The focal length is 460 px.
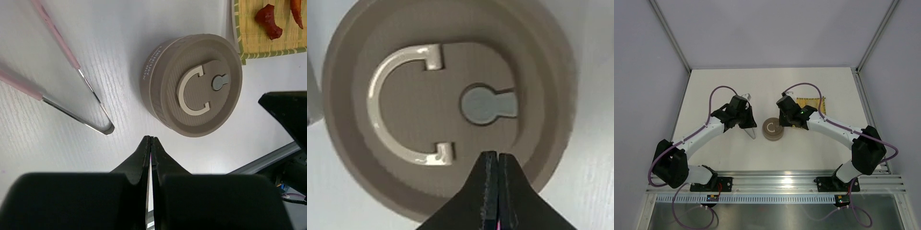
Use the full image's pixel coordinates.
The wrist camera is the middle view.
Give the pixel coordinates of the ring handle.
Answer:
[373,103]

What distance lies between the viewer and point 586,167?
251mm

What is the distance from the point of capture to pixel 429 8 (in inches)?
7.74

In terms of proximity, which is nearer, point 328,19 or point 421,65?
point 421,65

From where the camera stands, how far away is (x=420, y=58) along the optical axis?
0.200 m

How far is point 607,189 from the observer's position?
0.820 feet

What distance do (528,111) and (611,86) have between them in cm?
6.8

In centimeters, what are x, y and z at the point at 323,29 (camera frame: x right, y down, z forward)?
(-8.1, -5.1, 28.0)

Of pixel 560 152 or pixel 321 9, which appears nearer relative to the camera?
pixel 560 152

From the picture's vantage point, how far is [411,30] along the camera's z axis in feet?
0.660

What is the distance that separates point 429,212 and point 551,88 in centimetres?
8.2

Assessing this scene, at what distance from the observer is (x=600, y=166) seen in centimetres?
24.8

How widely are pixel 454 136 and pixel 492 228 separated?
12.0 cm

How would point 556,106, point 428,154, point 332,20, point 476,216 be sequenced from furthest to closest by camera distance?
point 332,20
point 428,154
point 556,106
point 476,216

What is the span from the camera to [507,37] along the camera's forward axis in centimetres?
18.9

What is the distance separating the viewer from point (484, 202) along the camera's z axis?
10.1cm

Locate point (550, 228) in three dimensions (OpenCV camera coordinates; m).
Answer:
(0.017, 0.022, 0.086)

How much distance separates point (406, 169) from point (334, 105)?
0.149 ft
